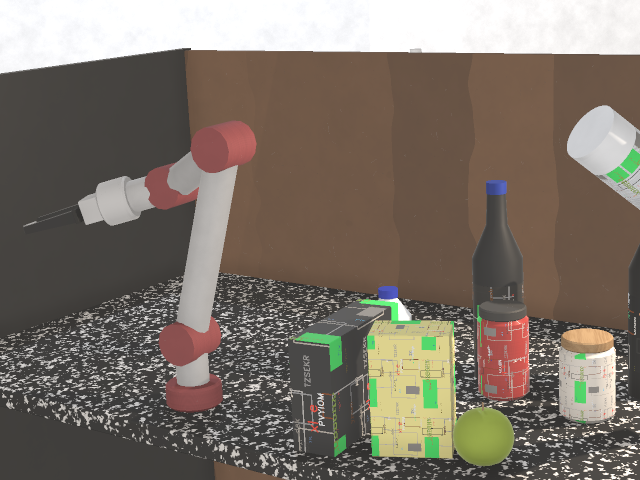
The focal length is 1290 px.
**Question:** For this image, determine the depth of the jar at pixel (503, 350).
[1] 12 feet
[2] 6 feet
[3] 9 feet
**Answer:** 2

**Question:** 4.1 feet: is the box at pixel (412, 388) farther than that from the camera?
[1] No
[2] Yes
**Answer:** 2

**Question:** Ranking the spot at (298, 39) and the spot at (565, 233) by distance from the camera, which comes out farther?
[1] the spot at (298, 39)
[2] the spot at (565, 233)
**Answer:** 1

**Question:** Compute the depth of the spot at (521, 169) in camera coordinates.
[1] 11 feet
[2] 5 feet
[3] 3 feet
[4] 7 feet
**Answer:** 4

